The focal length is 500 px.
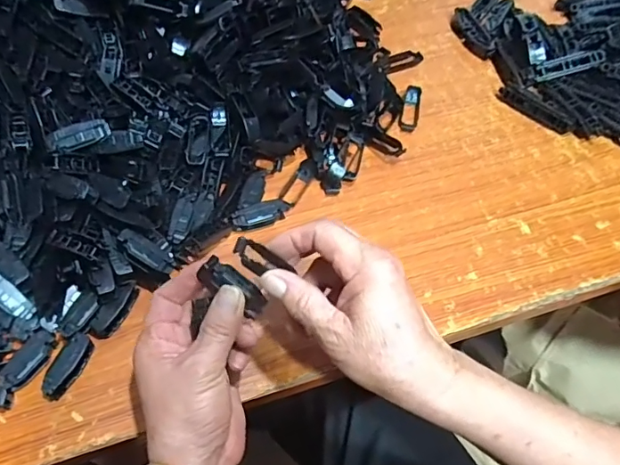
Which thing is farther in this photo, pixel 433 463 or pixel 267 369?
pixel 433 463

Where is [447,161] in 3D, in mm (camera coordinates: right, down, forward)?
(133, -68, 512)

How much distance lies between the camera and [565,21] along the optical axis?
63.6 centimetres

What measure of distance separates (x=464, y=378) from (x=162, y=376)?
178 mm

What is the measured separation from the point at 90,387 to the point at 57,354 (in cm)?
3.6

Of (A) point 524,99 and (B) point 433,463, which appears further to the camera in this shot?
(A) point 524,99

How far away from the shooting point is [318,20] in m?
0.523

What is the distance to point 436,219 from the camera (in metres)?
0.472

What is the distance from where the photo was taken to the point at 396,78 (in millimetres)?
563

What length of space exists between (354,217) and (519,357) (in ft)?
1.553

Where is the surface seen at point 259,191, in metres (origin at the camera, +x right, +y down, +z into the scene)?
(-0.047, -0.036, 0.453)

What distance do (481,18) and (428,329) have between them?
0.457 metres

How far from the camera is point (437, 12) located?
0.630m

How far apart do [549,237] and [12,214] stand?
452 mm

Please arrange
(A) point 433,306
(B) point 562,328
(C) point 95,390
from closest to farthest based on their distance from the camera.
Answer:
1. (C) point 95,390
2. (A) point 433,306
3. (B) point 562,328

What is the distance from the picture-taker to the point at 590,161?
1.735ft

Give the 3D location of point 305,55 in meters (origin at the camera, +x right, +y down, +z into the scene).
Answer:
(-0.007, -0.164, 0.482)

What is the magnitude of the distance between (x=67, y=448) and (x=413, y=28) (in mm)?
560

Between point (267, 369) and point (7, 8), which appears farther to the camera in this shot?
point (7, 8)

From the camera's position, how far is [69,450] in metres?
0.326

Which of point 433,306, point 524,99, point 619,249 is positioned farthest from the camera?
point 524,99

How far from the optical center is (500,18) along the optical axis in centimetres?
61.0

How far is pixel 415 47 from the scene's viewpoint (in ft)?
1.959
